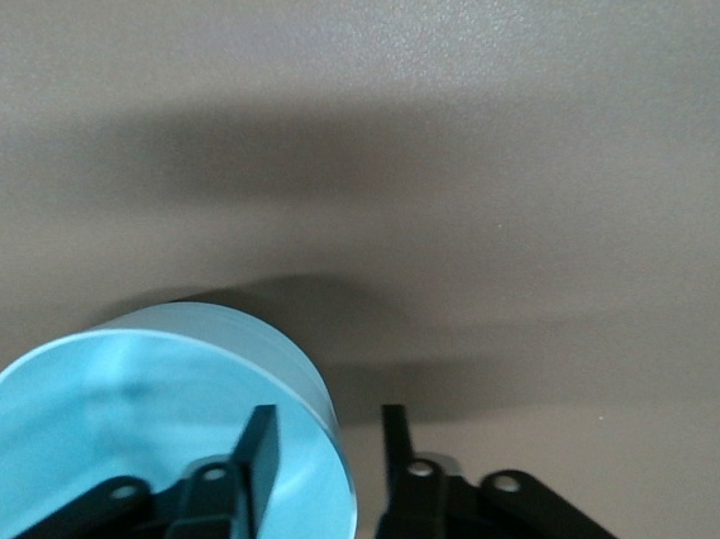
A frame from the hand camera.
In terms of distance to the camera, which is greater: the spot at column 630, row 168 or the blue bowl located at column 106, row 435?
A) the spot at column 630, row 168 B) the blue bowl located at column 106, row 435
B) the blue bowl located at column 106, row 435
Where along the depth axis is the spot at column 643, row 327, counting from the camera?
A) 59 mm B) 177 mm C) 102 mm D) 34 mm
B) 177 mm
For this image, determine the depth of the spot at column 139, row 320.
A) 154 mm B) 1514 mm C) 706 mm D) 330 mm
A) 154 mm
